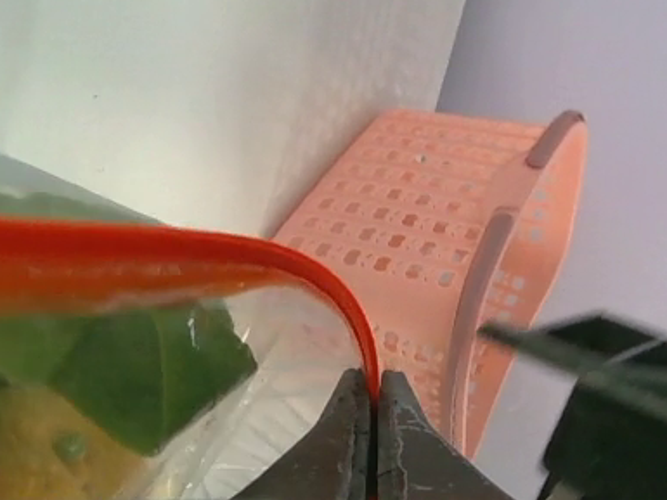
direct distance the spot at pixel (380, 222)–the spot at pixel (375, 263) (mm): 38
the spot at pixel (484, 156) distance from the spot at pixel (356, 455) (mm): 438
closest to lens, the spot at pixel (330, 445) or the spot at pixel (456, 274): spot at pixel (330, 445)
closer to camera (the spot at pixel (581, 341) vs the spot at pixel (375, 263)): spot at pixel (581, 341)
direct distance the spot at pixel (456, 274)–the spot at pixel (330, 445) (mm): 333
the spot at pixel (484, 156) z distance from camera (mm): 506
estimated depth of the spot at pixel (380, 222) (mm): 473
